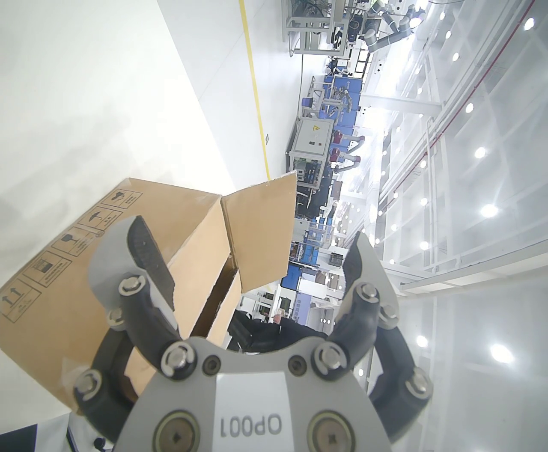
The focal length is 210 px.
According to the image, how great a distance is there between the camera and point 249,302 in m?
4.36

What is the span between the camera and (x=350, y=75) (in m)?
5.16

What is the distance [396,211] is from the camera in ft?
22.55

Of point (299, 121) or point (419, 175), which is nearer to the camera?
point (299, 121)

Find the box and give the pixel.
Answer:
[168,228]

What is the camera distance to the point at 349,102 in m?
5.10

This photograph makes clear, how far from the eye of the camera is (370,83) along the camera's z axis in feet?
18.02

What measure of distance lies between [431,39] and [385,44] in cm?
371.1

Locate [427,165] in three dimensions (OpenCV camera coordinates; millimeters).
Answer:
(4813, -1628, 5673)

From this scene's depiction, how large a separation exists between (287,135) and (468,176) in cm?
438.9

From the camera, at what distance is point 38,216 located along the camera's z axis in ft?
0.69

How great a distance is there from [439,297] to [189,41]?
7089 mm

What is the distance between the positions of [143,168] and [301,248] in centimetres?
778.6

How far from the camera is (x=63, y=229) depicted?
0.24 metres

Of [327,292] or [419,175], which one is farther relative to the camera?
[327,292]

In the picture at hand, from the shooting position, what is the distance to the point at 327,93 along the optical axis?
5.21 metres

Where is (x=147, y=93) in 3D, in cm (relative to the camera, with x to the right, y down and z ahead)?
(-17.6, -20.1, 30.9)

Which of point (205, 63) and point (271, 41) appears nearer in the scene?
point (205, 63)
